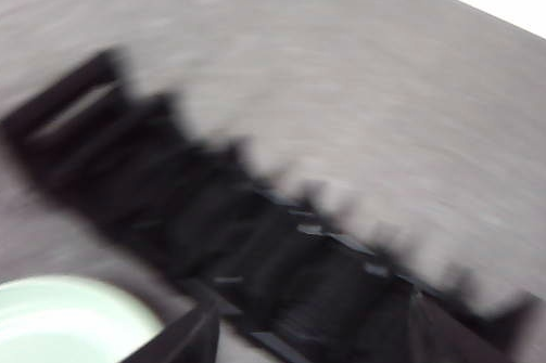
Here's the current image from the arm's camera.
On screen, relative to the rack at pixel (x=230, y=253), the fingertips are lower.
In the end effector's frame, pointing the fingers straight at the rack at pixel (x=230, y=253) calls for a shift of 6.5 centimeters to the left and 10.6 centimeters down.
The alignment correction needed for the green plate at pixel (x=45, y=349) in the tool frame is 19.3 centimeters to the left and 15.8 centimeters down.
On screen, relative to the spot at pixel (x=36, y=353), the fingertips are higher.
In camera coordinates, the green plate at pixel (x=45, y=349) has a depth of 35.2 centimeters.
